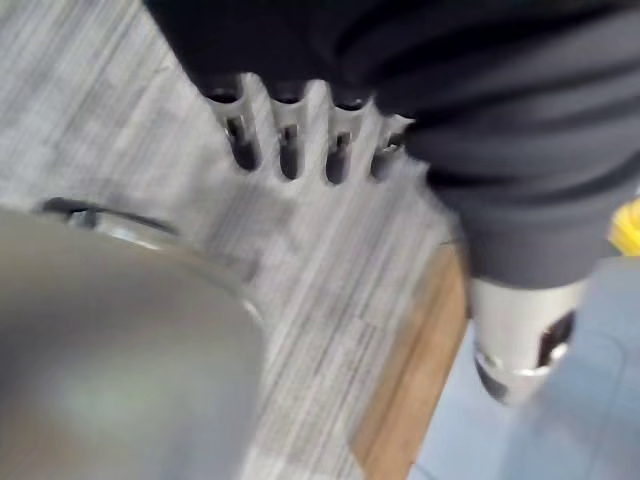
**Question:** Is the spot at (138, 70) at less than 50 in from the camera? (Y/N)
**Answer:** Y.

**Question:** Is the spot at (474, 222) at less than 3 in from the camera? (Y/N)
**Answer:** N.

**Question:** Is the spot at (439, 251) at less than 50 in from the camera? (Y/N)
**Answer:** Y.

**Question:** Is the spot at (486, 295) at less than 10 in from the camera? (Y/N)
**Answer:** Y.

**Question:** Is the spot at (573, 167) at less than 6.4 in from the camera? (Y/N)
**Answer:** Y.

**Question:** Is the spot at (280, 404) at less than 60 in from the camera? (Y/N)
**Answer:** Y.

